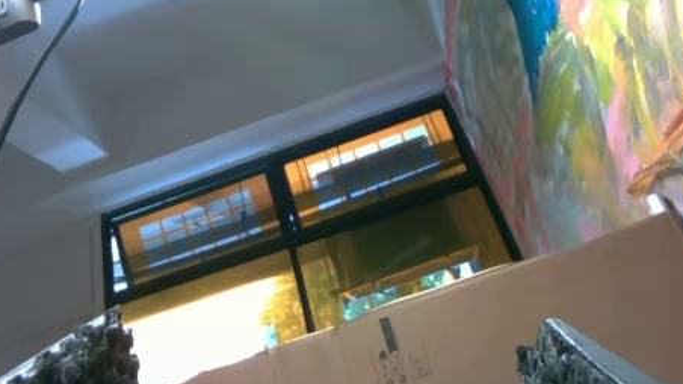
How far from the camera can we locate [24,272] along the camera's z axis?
3.38 m

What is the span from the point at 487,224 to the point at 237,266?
164.7cm

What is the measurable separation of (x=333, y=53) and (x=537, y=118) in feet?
5.23

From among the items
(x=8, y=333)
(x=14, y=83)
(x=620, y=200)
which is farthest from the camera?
(x=8, y=333)

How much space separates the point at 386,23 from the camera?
115.15 inches

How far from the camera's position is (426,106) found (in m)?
3.38

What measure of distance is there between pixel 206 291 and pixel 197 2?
184.5 centimetres

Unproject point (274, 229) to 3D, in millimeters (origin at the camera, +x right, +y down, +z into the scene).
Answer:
(-457, 248, 3358)

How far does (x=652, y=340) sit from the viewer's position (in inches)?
34.29

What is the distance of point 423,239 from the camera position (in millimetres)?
3120

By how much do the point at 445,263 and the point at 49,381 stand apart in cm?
307.1

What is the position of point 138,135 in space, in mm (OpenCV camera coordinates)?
(-1299, -363, 3102)

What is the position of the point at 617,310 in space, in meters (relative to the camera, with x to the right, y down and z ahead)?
(0.500, 0.214, 0.900)

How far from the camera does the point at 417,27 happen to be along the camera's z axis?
2946 mm

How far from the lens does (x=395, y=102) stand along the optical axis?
3288 millimetres

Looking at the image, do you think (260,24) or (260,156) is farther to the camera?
(260,156)

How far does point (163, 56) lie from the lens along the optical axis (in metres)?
2.81

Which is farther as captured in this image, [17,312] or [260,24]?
[17,312]

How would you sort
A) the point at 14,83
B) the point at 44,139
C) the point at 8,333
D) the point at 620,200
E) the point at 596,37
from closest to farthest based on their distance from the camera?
1. the point at 596,37
2. the point at 620,200
3. the point at 14,83
4. the point at 44,139
5. the point at 8,333

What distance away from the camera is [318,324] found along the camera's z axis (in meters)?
3.09

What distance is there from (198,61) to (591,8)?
234.1 centimetres

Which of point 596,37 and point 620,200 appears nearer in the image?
point 596,37

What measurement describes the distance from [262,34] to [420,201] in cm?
143.6
